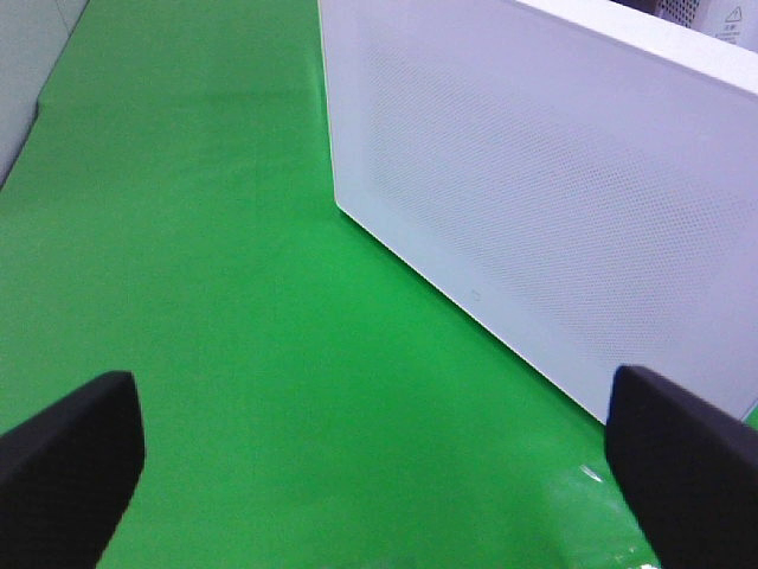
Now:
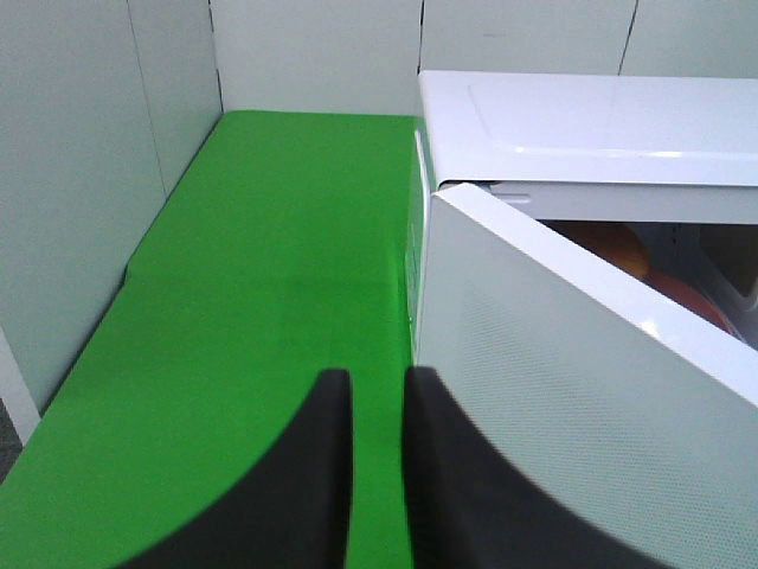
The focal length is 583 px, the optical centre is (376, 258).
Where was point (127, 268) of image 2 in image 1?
[38, 101]
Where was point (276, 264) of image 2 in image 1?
[193, 83]
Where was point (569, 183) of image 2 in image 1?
out of view
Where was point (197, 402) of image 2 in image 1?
[129, 206]
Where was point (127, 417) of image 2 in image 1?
[62, 226]
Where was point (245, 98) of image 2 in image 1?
out of view
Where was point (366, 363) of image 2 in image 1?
[292, 158]
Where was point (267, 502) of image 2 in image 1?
on the gripper
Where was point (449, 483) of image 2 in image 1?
on the gripper
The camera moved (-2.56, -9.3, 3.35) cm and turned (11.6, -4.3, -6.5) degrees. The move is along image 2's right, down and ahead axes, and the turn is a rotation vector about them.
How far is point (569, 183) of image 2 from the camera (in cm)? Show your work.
Match in image 1: out of view, so can't triangulate
Depth: about 39.0 cm
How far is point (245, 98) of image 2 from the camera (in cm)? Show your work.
Match in image 1: out of view, so can't triangulate
Depth: about 108.3 cm
